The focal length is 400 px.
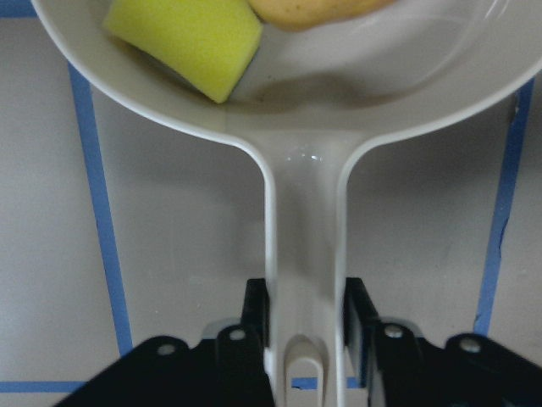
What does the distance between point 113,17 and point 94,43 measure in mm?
15

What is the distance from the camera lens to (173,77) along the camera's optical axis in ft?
0.611

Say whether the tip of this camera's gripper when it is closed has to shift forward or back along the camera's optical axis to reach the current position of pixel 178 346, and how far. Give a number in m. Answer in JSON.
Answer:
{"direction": "back", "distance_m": 0.054}

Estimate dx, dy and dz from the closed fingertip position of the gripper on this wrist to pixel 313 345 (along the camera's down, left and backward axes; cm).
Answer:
(1.6, -0.2, 0.7)

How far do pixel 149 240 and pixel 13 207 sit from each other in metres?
0.080

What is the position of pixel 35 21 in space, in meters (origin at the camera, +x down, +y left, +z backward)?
(-0.092, 0.123, -0.201)

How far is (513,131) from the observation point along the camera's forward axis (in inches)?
8.71

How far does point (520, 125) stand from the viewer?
0.722ft

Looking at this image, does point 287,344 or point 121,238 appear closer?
point 287,344

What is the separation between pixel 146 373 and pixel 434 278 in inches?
8.03

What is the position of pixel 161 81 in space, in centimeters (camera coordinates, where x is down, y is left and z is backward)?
(-5.4, 5.2, -17.7)

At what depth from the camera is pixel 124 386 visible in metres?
0.088

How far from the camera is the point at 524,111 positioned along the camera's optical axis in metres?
0.218

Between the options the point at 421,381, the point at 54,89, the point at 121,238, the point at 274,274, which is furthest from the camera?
the point at 121,238

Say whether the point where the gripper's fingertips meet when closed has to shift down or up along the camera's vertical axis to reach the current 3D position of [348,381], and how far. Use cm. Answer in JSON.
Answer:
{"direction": "down", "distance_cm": 8.5}

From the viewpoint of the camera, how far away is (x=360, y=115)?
18.2cm

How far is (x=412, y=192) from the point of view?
0.761 ft

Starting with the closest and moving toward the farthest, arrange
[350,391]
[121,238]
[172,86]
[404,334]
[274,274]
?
[404,334] < [274,274] < [172,86] < [121,238] < [350,391]

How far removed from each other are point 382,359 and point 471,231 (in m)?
0.171

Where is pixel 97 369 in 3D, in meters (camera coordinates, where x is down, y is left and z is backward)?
(0.114, 0.123, -0.269)

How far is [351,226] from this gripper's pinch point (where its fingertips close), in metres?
0.089

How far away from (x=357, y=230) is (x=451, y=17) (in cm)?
12.1

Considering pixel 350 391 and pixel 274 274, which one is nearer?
pixel 274 274

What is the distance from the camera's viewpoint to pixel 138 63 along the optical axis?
6.83 inches

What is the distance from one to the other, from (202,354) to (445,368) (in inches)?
2.49

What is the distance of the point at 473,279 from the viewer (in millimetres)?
250

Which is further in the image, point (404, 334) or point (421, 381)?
point (404, 334)
